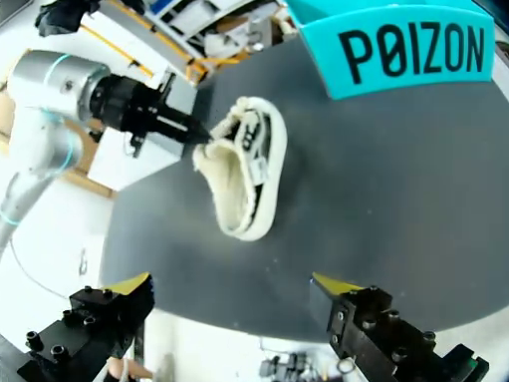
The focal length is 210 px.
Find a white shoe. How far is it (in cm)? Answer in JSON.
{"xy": [248, 127], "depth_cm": 29.8}
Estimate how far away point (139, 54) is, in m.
1.644
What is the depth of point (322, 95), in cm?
32.7
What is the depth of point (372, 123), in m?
0.256
